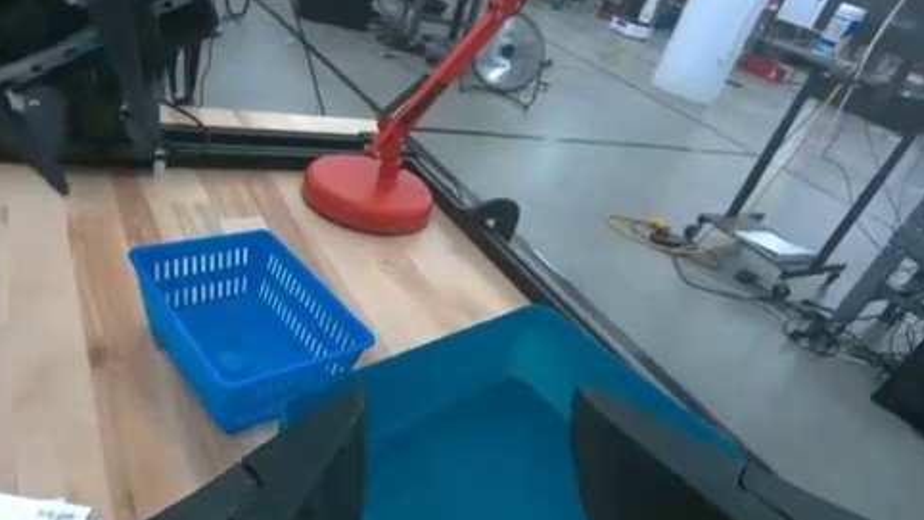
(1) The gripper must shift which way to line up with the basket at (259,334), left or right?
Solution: left
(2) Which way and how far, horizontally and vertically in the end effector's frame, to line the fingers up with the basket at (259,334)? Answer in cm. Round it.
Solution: left: 13, down: 14
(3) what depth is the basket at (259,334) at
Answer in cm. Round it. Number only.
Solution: 48
